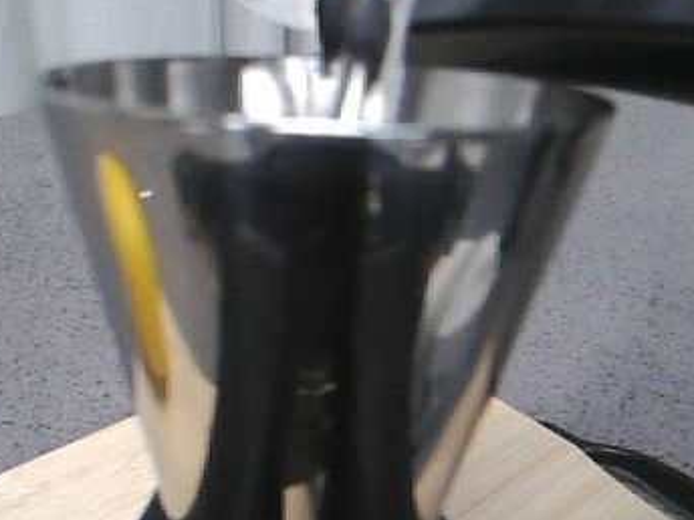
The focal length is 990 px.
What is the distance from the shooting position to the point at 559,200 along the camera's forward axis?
75mm

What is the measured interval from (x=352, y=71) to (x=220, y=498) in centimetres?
5.0

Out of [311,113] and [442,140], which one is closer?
[442,140]

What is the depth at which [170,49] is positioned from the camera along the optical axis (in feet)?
2.25

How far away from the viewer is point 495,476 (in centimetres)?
31.6

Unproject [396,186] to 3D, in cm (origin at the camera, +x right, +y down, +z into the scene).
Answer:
(0.3, -0.5, 6.2)

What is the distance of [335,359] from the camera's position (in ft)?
0.22

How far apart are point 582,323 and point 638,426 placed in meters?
0.07

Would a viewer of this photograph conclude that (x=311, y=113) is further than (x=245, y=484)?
Yes

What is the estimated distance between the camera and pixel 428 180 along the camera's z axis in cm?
6.2

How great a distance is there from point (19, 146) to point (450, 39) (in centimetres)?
51.2

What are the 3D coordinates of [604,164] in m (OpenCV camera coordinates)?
(0.155, -0.058, 0.614)

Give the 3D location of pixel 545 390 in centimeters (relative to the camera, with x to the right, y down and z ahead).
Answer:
(7.7, 5.1, 39.2)

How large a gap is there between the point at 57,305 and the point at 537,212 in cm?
37.1

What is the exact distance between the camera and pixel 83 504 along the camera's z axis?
0.939 feet

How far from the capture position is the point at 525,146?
6.7 centimetres

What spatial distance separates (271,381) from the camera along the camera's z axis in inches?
2.69

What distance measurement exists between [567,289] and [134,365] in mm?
407

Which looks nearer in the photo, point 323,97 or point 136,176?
point 136,176

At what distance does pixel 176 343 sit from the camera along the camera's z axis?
0.231 feet

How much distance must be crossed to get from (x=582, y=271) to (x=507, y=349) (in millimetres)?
412
